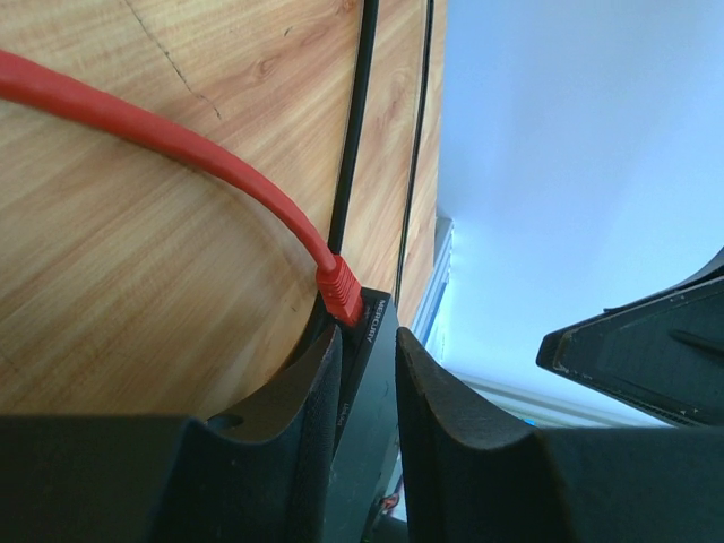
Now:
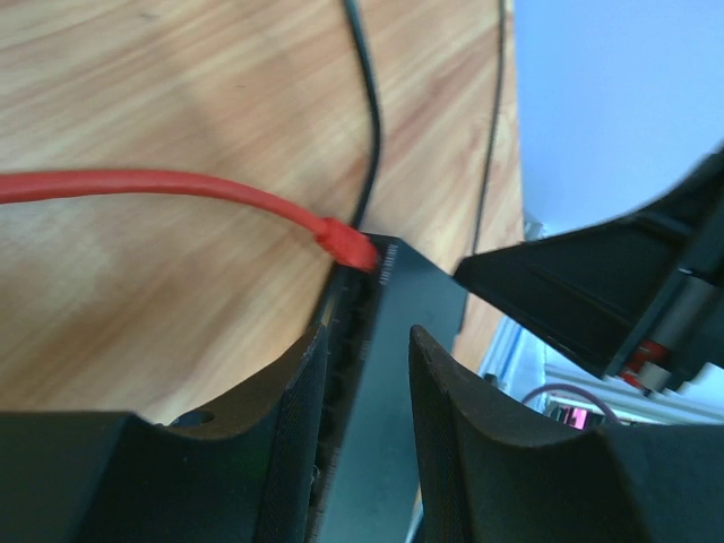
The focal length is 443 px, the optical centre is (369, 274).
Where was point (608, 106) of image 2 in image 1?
[541, 87]
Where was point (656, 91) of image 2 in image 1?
[597, 74]
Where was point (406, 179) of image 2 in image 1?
[289, 155]
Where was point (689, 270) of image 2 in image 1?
out of view
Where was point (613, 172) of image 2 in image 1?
[536, 166]
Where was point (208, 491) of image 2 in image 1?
on the gripper
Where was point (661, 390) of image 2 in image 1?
moved
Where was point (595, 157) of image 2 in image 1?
[519, 147]
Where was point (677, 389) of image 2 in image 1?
moved
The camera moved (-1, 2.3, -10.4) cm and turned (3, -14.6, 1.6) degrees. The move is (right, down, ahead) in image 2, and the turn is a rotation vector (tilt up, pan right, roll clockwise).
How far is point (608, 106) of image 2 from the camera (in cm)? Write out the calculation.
Same point in image 1: (541, 87)
Lens distortion: small
Corrected for the turn = (541, 87) rotated by (-3, 14.6, -1.6) degrees = (677, 82)
Parallax in x = 677 - 608 = 69 px
Pixels from centre = 677 - 369 = 308 px
Depth = (focal length × move right - pixels from centre × move ahead) / parallax = (443 × (-1) - 308 × (-10.4)) / 69 = (-443 - (-3203.2)) / 69 = 2760.2 / 69 = 40.0 cm
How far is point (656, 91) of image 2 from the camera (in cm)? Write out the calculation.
Same point in image 1: (597, 74)
Lens distortion: small
Corrected for the turn = (597, 74) rotated by (-3, 14.6, -1.6) degrees = (750, 58)
Parallax in x = 750 - 656 = 94 px
Pixels from centre = 750 - 369 = 381 px
Depth = (focal length × move right - pixels from centre × move ahead) / parallax = (443 × (-1) - 381 × (-10.4)) / 94 = (-443 - (-3962.4)) / 94 = 3519.4 / 94 = 37.4 cm
